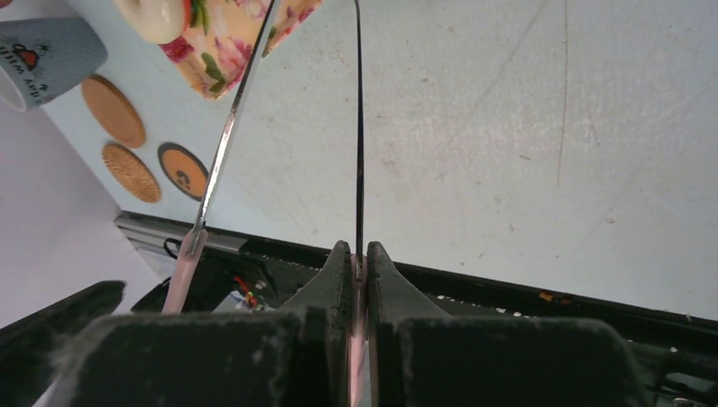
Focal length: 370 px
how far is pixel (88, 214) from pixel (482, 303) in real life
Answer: 69.9 cm.
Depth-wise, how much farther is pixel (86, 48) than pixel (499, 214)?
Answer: 8.9 cm.
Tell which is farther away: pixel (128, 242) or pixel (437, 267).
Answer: Pixel (128, 242).
